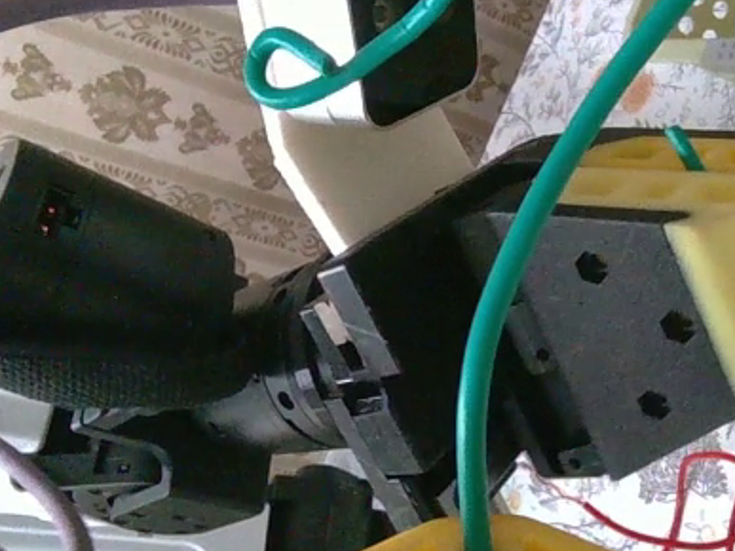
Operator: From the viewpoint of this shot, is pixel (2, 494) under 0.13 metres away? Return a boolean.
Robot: False
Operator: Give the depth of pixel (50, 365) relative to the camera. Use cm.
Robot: Estimated at 18 centimetres.
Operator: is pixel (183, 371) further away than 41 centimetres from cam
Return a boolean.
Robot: False
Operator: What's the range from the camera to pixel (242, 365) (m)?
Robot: Depth: 0.21 metres.
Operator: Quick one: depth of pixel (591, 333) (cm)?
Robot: About 13 centimetres from the camera.
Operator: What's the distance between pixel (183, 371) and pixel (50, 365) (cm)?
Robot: Looks like 3 centimetres.
